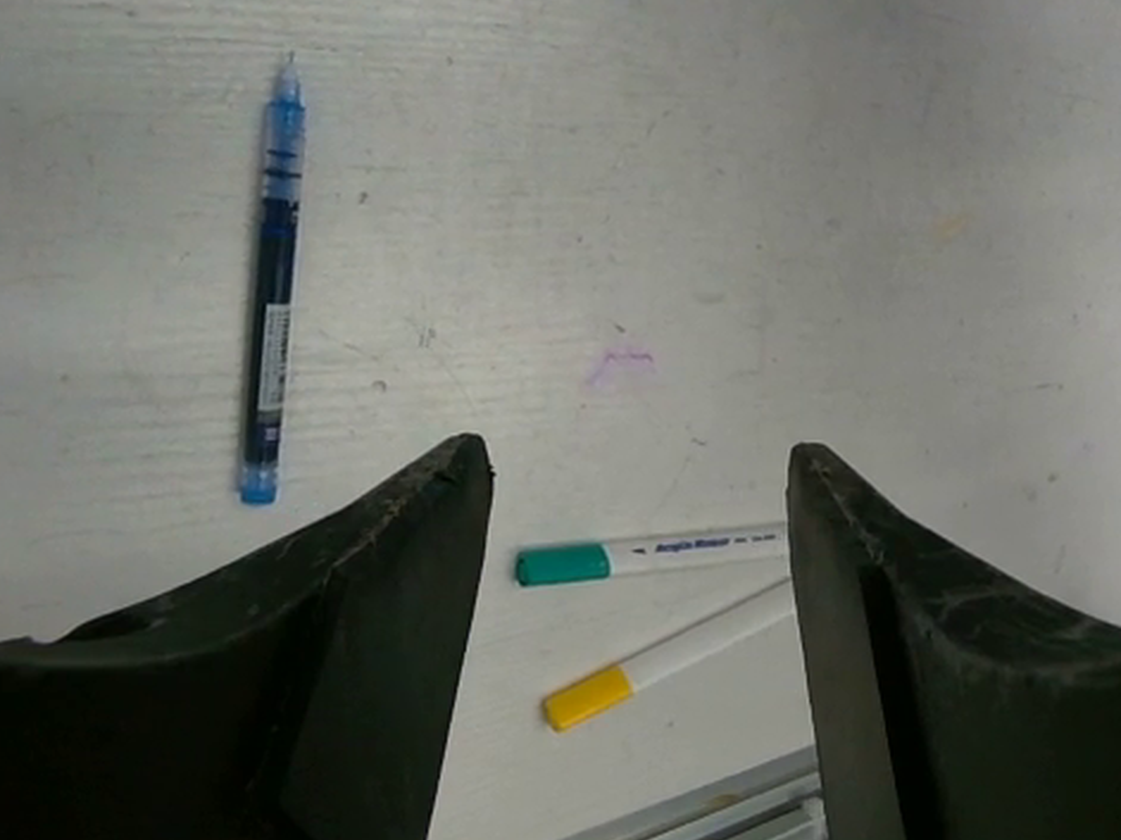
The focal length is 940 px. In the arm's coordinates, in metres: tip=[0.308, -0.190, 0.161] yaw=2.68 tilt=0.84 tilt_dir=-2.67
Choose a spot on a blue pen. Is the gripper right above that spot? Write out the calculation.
Blue pen: at (286, 110)
Spot straight below the gripper: (370, 309)
Error right in the picture ≈ -0.019 m
Error up in the picture ≈ 0.056 m
Picture right, in the arm's axes = (cos(yaw), sin(yaw)) = (cos(2.68), sin(2.68)) = (-0.895, 0.445)
Picture up, in the arm's axes = (-sin(yaw), cos(yaw)) = (-0.445, -0.895)
Move = error right × picture right + error up × picture up = -0.019 × (-0.895, 0.445) + 0.056 × (-0.445, -0.895) = (-0.008, -0.059) m
New position = tip + move = (0.308, -0.190) + (-0.008, -0.059) = (0.300, -0.249) m
Length of the move = √((-0.008)² + (-0.059)²) = 0.060 m
Lined up (within 0.02 m)? 0.060 ≥ 0.02, so no
